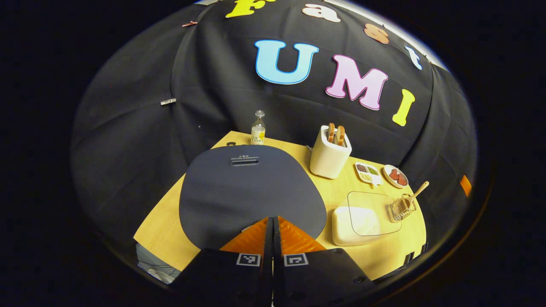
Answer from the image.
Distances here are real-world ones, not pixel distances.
Compute the norm of the vector from the spot at (x=200, y=183) to the spot at (x=357, y=238). Answer in a sentence.
The distance from the spot at (x=200, y=183) to the spot at (x=357, y=238) is 0.400 metres.
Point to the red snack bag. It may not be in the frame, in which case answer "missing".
missing
Locate a small bottle and estimate the distance from the camera (m). It may not be in the frame, in which case answer "missing".
(x=257, y=128), 0.610 metres
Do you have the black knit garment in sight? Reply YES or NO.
NO
Along the viewing direction, how far away is the spot at (x=315, y=191)? Answer in a sentence.
The photo places the spot at (x=315, y=191) at a depth of 0.199 metres.
